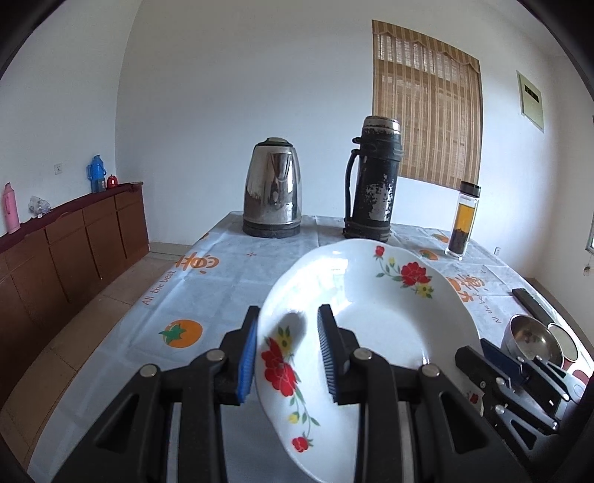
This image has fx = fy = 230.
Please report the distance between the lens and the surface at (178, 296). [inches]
12.5 in.
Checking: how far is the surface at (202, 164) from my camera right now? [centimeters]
176.4 cm.
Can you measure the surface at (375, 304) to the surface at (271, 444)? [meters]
0.146 m.
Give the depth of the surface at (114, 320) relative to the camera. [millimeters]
1198 mm.
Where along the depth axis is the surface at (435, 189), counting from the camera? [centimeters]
166.6 cm.
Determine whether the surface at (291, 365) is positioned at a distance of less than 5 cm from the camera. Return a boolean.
False
